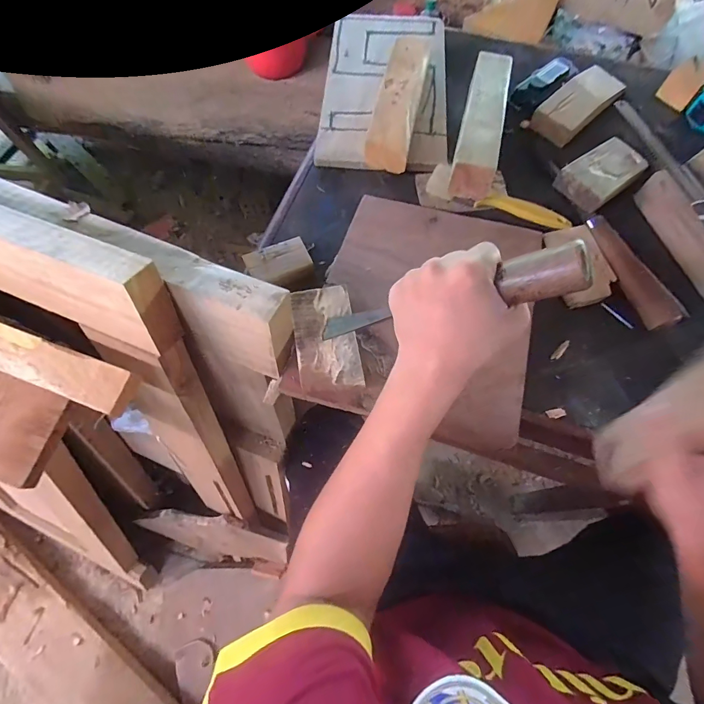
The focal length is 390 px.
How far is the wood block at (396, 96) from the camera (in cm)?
53.1
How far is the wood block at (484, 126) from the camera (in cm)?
50.3
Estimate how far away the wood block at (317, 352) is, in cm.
39.0
